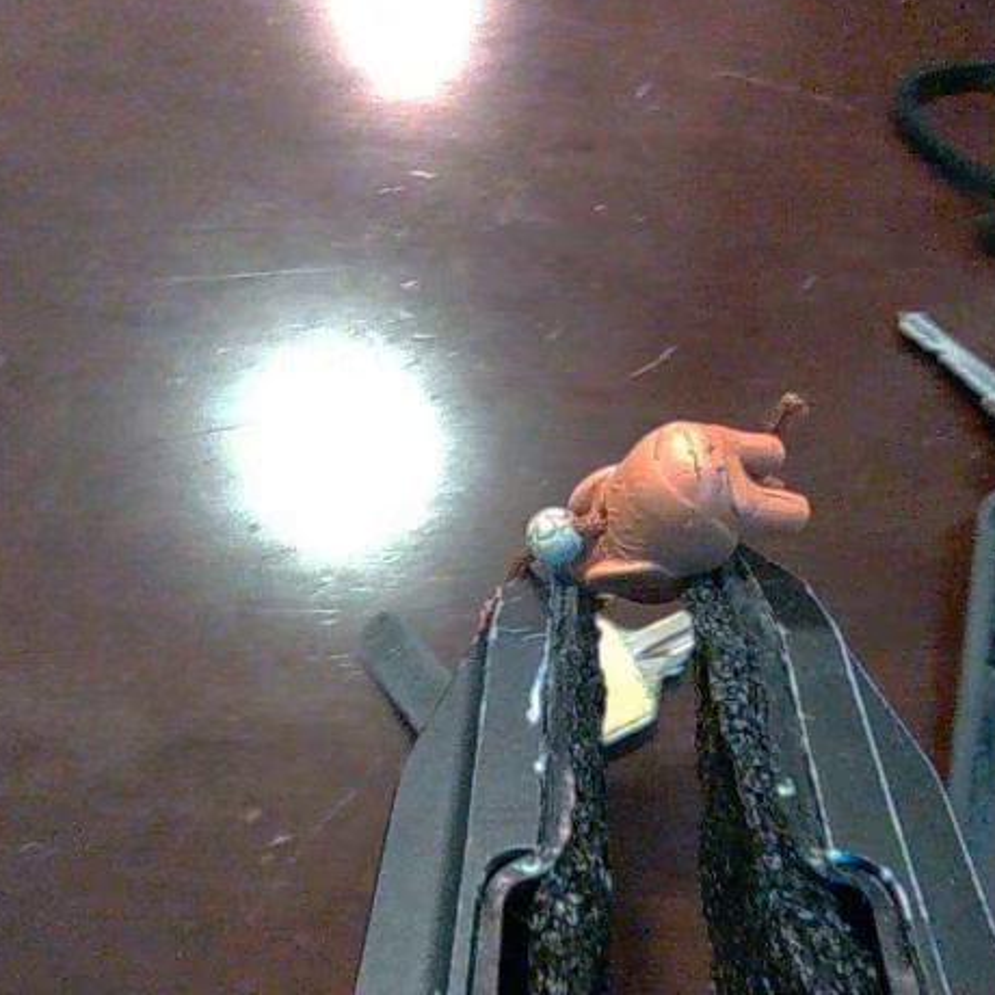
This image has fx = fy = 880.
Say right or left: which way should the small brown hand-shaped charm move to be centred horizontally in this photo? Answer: left
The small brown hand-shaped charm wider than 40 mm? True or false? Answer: False
